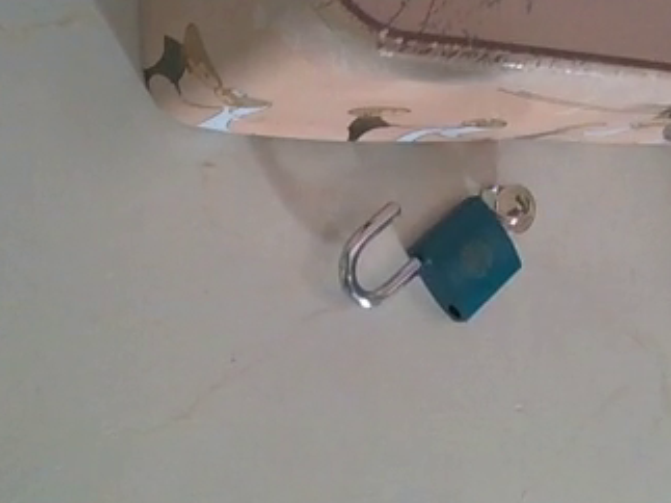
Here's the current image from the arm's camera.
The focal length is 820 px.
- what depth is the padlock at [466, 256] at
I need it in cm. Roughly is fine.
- It's about 21 centimetres away.
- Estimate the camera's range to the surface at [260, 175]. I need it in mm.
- It's 199 millimetres away.
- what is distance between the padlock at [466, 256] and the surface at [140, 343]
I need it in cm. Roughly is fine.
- The distance is about 9 centimetres.
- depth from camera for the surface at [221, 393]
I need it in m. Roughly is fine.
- The depth is 0.19 metres.
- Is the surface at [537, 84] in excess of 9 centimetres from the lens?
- yes
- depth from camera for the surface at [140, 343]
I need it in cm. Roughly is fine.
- About 19 centimetres.
